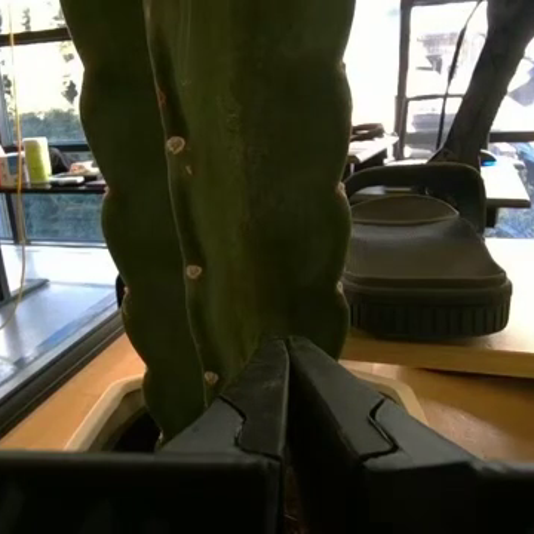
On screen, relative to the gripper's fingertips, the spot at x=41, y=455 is lower.
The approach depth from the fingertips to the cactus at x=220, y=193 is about 8 mm.
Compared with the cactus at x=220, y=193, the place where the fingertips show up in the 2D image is lower.
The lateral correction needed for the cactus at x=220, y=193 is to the left.
